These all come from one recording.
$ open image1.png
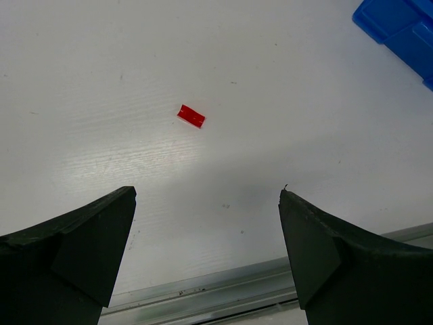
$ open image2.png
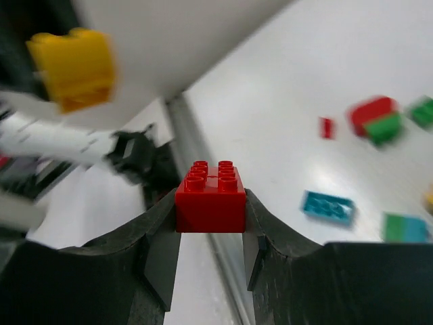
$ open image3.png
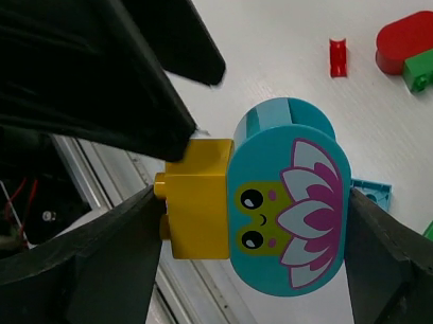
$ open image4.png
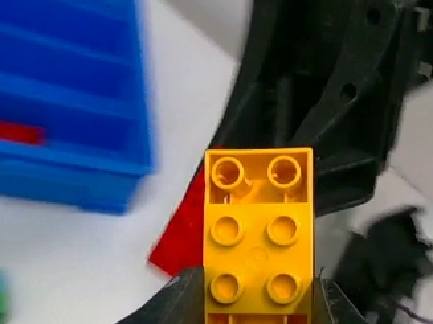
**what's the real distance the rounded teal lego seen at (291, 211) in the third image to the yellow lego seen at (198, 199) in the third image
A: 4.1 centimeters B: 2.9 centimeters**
B: 2.9 centimeters

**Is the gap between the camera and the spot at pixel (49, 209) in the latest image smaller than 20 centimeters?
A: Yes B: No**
B: No

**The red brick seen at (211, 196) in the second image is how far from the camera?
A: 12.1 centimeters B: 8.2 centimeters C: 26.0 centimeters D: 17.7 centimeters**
A: 12.1 centimeters

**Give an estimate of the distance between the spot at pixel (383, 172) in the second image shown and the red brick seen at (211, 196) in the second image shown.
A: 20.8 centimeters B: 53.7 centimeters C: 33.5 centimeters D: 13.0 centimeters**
C: 33.5 centimeters

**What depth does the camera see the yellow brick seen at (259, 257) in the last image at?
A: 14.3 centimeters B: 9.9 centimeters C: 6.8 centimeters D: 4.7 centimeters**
A: 14.3 centimeters

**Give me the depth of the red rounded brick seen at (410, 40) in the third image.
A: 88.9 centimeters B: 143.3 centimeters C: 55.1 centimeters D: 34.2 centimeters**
D: 34.2 centimeters

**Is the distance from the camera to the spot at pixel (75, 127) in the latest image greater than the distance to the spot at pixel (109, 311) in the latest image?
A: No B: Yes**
B: Yes

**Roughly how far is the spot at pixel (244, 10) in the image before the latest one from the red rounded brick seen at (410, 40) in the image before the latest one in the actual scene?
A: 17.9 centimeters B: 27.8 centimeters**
A: 17.9 centimeters

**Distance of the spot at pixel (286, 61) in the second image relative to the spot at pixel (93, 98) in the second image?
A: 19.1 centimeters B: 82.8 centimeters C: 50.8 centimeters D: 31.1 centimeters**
C: 50.8 centimeters

